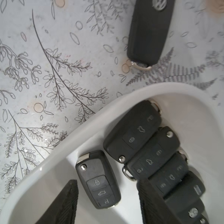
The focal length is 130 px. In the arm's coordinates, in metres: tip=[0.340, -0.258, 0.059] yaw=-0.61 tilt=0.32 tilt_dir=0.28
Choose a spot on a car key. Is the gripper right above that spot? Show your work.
Car key: at (98, 179)
Going straight down, the gripper lands at: (99, 158)
Error right in the image ≈ -0.002 m
Error up in the image ≈ -0.022 m
Image right, in the arm's axes = (cos(yaw), sin(yaw)) = (cos(-0.61), sin(-0.61)) = (0.820, -0.573)
Image up, in the arm's axes = (-sin(yaw), cos(yaw)) = (0.573, 0.820)
Move = error right × image right + error up × image up = -0.002 × (0.820, -0.573) + (-0.022) × (0.573, 0.820) = (-0.014, -0.017) m
New position = tip + move = (0.340, -0.258) + (-0.014, -0.017) = (0.326, -0.275) m
Distance to move = √((-0.014)² + (-0.017)²) = 0.022 m
Lined up (within 0.02 m)? 0.022 ≥ 0.02, so no
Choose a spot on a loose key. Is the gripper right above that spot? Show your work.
Loose key: at (149, 31)
Going straight down, the gripper lands at: (99, 158)
Error right in the image ≈ 0.046 m
Error up in the image ≈ 0.110 m
Image right, in the arm's axes = (cos(yaw), sin(yaw)) = (cos(-0.61), sin(-0.61)) = (0.820, -0.573)
Image up, in the arm's axes = (-sin(yaw), cos(yaw)) = (0.573, 0.820)
Move = error right × image right + error up × image up = 0.046 × (0.820, -0.573) + 0.110 × (0.573, 0.820) = (0.101, 0.064) m
New position = tip + move = (0.340, -0.258) + (0.101, 0.064) = (0.441, -0.194) m
Distance to move = √(0.101² + 0.064²) = 0.120 m
Lined up (within 0.02 m)? 0.120 ≥ 0.02, so no
